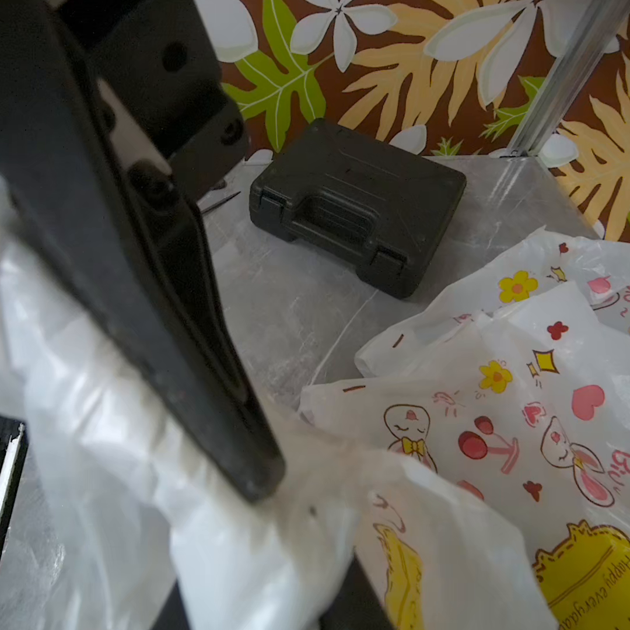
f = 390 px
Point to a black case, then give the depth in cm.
(358, 209), 47.1 cm

